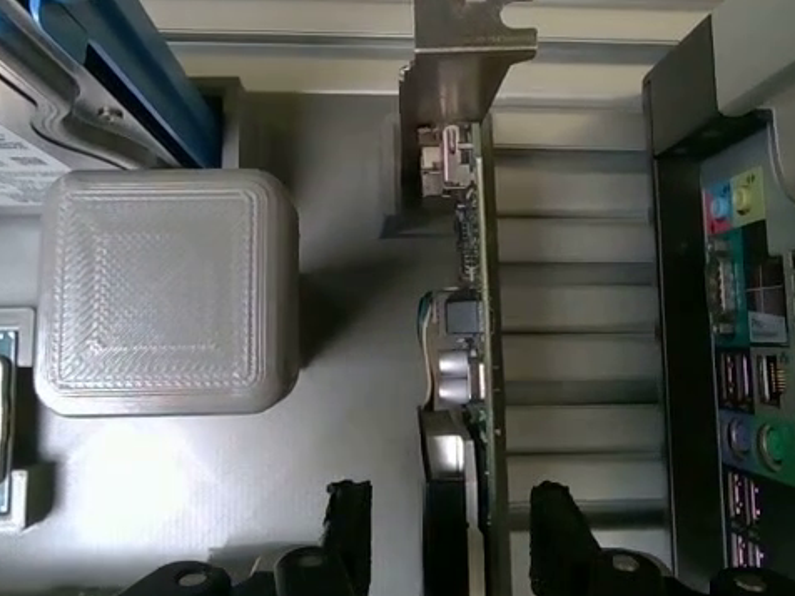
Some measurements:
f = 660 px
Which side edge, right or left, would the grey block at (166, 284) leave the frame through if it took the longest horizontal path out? right
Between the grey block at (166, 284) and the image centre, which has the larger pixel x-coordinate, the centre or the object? the centre
